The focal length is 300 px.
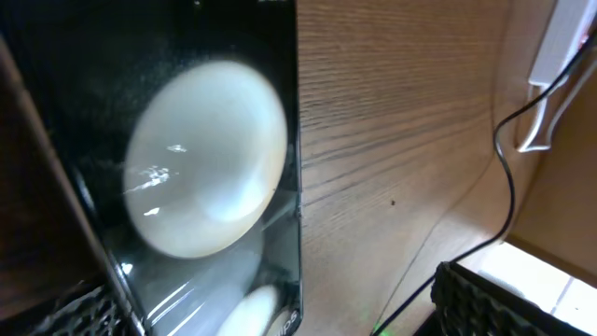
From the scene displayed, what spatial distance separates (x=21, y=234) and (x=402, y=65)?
16.5cm

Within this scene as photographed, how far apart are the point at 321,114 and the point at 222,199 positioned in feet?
0.196

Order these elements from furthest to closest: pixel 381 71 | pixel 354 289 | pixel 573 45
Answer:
1. pixel 573 45
2. pixel 354 289
3. pixel 381 71

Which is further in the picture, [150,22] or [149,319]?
[149,319]

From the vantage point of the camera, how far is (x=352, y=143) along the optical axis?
0.153 metres

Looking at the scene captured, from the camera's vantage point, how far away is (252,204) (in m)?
0.103

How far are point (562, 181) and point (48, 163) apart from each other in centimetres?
84.9

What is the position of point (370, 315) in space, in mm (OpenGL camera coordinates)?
(63, -130, -266)

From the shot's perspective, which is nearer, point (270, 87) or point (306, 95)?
point (270, 87)

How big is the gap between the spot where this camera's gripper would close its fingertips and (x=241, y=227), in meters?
0.024

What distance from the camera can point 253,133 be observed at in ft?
0.309

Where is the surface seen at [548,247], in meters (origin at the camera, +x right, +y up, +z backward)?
(0.577, -0.183, -0.694)

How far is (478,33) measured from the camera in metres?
0.209

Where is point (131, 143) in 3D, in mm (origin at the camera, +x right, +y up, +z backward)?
(-39, 6, -70)

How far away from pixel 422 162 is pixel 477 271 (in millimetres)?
518

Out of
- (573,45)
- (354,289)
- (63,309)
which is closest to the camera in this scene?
(63,309)

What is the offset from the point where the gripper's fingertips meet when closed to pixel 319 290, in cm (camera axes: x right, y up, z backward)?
(1.3, -4.1, -8.9)

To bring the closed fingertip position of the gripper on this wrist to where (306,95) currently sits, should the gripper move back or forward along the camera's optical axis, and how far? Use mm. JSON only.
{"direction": "forward", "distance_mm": 25}

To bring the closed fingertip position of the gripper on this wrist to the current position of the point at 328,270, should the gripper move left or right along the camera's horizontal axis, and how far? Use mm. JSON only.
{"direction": "right", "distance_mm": 19}

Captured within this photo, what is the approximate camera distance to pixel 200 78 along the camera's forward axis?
0.255 ft

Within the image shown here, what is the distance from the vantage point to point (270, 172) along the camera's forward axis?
0.106m

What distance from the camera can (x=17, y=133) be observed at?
64 mm

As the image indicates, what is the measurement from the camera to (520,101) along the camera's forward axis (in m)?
0.356

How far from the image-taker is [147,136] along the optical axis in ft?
0.237

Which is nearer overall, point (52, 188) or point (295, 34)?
point (52, 188)

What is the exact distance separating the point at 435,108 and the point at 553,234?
2.310 feet
